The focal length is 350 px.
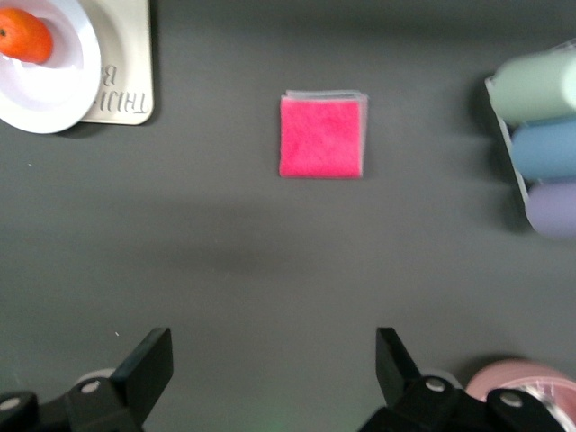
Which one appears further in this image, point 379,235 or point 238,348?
point 238,348

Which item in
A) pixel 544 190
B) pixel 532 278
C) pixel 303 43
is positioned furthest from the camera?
pixel 532 278

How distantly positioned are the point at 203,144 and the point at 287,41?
7.64 inches

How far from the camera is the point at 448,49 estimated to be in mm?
468

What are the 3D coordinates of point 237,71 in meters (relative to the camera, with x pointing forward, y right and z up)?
(0.507, -0.078, 0.213)

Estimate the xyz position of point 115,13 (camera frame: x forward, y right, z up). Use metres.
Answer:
(0.506, -0.257, 0.299)

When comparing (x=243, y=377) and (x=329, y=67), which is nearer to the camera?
(x=329, y=67)

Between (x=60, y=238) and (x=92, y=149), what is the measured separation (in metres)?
0.18

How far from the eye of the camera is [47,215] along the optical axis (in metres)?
0.60

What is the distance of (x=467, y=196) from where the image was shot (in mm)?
514

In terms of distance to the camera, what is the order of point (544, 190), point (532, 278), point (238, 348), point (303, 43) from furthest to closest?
point (238, 348) > point (532, 278) > point (303, 43) > point (544, 190)

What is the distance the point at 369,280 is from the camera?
565mm

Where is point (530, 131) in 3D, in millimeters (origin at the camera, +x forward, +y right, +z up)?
(408, 284, 101)

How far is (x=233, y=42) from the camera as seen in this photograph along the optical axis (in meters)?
0.50

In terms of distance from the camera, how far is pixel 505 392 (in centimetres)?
9.9

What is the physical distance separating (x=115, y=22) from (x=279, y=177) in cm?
33.3

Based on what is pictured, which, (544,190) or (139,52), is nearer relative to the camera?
(544,190)

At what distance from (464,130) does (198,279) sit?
47.9cm

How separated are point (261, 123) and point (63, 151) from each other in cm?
33.8

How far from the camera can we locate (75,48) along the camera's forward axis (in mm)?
524

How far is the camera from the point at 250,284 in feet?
1.94

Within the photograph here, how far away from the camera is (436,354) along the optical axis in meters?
0.58

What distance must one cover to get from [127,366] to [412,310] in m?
0.53
